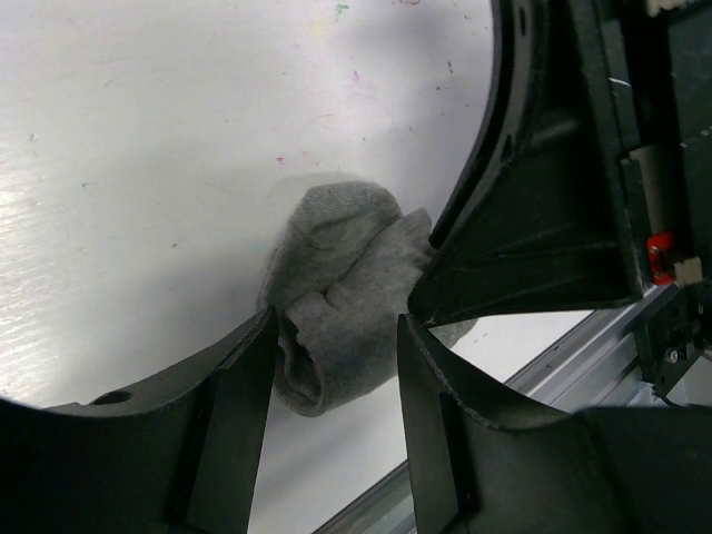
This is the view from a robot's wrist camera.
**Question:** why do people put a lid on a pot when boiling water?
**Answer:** it traps the heat so the water boils faster.

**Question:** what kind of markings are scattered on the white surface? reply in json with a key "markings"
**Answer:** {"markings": "small colored specks and stains"}

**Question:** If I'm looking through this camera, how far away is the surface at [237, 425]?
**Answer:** 10.1 centimetres.

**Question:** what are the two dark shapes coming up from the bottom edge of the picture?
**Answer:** they look like the black fingers of the gripper.

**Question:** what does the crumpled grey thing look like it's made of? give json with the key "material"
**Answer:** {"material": "fabric"}

